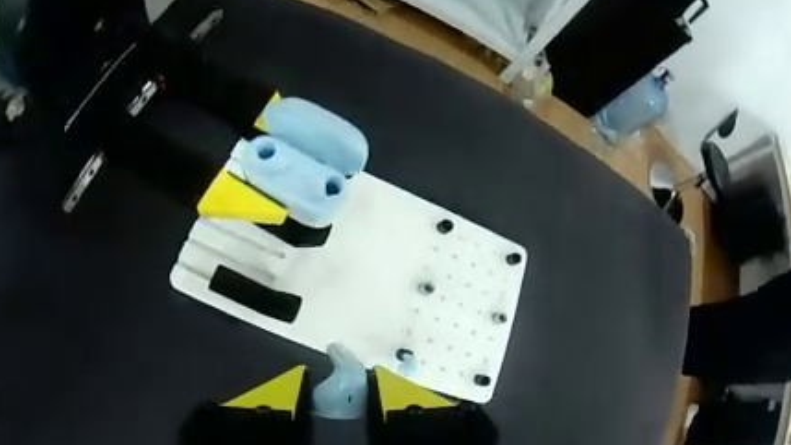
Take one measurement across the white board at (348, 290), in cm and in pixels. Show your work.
Actual size ≈ 15.3 cm
Endpoints: (326, 348), (391, 185)
Size in the image = sqrt((391 - 326)^2 + (348 - 185)^2) = 175 px
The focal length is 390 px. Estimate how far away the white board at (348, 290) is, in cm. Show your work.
Distance from the camera = focal length * actual size / size in the image = 390 * 15.3 / 175 = 34.1 cm
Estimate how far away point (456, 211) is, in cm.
36.8
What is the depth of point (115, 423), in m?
0.244
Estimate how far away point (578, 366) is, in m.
0.357
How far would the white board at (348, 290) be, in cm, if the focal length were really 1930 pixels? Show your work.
Distance from the camera = focal length * actual size / size in the image = 1930 * 15.3 / 175 = 168.7 cm
